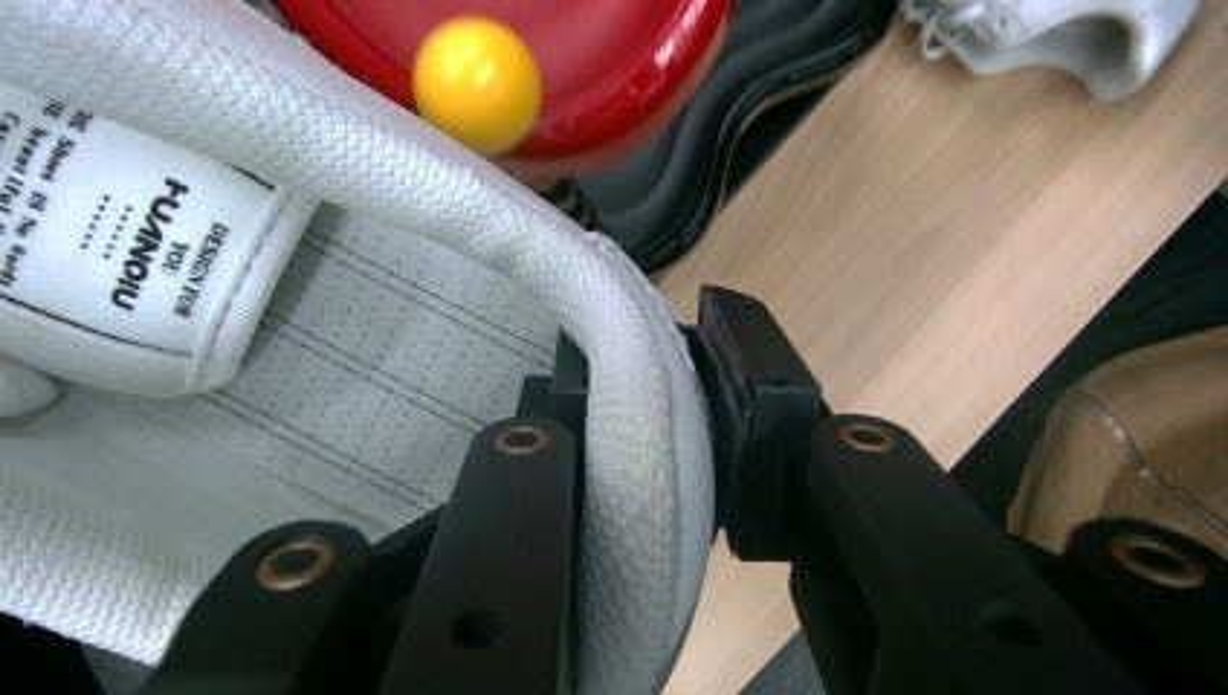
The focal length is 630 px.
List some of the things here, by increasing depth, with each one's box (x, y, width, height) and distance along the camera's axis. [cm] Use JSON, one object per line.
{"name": "yellow ball", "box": [411, 17, 131, 139], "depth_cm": 14.5}
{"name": "black plastic tray", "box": [576, 0, 322, 275], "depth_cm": 37.3}

